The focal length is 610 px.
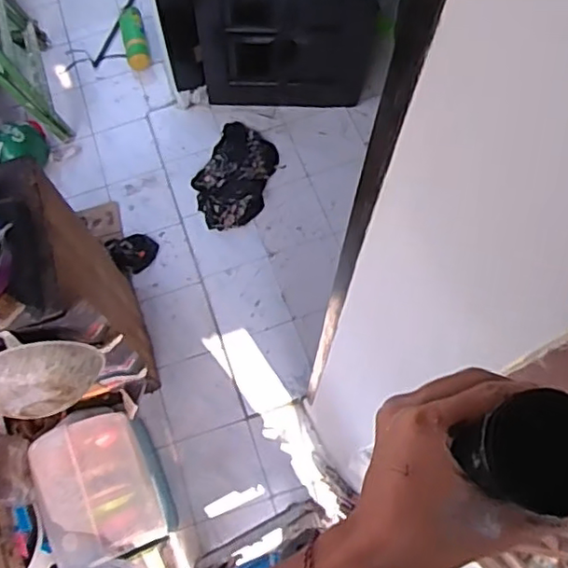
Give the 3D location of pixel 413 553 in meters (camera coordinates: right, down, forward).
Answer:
(0.065, 0.137, 0.328)

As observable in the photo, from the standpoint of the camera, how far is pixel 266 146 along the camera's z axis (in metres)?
2.849

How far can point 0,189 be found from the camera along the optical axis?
1.420m

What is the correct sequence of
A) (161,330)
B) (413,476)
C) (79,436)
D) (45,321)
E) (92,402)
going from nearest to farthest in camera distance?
(413,476), (45,321), (79,436), (92,402), (161,330)

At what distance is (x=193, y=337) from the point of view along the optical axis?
249.4 cm

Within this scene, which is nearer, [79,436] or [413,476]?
[413,476]

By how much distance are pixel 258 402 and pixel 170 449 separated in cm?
37.8

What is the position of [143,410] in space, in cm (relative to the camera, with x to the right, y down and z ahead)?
(-54.3, 48.6, 234.9)

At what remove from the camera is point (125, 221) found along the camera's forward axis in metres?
2.687

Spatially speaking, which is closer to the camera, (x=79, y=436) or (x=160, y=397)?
(x=79, y=436)

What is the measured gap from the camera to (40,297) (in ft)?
4.745

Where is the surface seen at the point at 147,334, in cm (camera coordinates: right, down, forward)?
(-54.4, 20.0, 241.8)

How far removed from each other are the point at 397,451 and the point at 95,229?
2503mm

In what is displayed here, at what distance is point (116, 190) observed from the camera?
277.9 centimetres

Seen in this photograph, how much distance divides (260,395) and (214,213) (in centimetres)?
81.2

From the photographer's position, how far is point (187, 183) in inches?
108.79

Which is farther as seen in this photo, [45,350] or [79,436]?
[79,436]

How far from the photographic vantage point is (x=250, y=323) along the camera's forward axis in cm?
252.9

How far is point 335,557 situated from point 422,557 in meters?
0.051

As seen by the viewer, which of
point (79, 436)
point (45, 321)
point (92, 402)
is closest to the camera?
point (45, 321)

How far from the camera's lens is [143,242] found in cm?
261.3

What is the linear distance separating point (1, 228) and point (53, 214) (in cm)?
35.9

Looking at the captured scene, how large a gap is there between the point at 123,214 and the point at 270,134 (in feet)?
2.577
